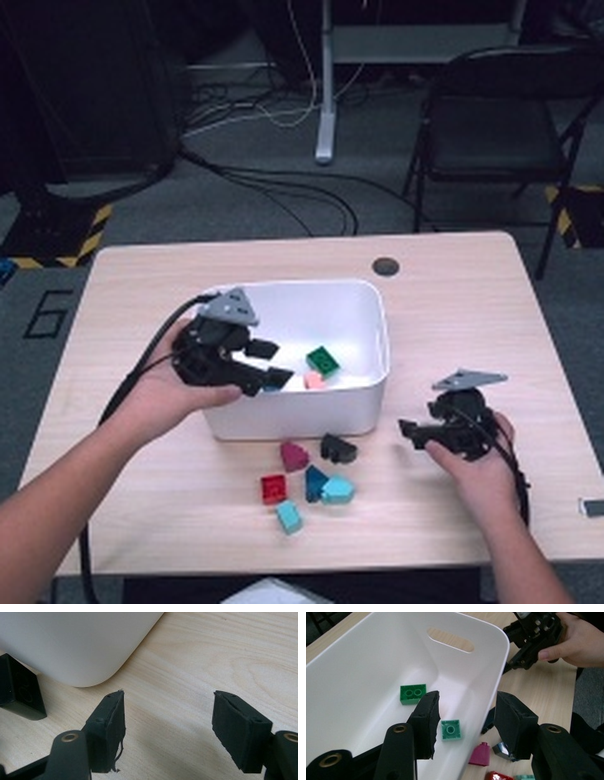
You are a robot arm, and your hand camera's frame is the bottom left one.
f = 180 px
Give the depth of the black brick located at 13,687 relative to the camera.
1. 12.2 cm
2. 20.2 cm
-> 1
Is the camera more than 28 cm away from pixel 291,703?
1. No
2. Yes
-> 1
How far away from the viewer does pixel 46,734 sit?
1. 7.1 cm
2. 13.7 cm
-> 2
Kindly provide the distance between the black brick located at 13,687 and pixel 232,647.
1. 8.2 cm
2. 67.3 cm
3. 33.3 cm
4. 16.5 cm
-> 4
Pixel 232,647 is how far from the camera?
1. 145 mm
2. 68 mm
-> 1
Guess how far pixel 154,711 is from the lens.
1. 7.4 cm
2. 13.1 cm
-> 2
